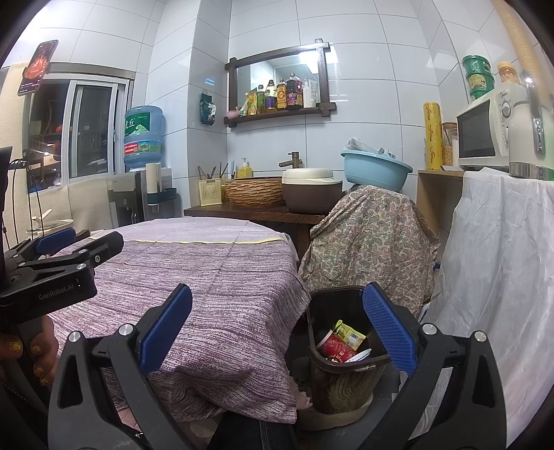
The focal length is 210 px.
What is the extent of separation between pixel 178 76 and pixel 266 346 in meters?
1.466

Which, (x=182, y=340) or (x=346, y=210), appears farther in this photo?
(x=346, y=210)

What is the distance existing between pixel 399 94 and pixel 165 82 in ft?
4.903

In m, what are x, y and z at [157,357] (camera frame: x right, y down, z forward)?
(-0.049, 0.054, 0.064)

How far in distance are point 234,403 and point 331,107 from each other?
4.351 feet

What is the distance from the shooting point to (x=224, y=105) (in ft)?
4.399

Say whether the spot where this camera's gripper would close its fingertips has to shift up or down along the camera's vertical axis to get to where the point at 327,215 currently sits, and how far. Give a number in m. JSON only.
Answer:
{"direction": "up", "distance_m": 0.070}

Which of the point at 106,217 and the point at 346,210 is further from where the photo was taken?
the point at 106,217

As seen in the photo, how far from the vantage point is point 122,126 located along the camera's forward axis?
105.5 cm

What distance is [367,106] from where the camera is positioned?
1035 mm

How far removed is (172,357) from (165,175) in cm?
118.6

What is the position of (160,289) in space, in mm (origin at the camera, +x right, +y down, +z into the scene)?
(-206, 116, 322)

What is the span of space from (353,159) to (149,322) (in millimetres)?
926

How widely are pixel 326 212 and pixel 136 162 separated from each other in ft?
3.578

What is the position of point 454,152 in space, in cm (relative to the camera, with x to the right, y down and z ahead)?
(77.8, -31.6, 65.7)

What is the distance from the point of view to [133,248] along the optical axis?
507mm

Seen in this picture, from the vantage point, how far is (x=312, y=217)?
0.849 m

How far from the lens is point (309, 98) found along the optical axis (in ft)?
3.532

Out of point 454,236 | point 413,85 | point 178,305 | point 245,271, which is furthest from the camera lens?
point 413,85

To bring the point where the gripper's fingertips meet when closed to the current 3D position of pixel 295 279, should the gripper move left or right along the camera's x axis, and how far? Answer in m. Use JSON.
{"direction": "right", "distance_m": 0.033}

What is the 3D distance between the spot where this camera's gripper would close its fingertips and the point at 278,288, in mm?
231

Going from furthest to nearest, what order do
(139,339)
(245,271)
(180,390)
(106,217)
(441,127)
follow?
(106,217), (441,127), (245,271), (180,390), (139,339)

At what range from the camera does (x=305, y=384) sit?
0.520m

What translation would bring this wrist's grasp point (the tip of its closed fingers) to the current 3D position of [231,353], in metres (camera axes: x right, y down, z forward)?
(-0.058, 0.123, 0.094)

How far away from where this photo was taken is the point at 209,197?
120.8 cm

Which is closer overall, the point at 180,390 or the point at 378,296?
the point at 378,296

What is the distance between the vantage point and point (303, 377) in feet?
1.765
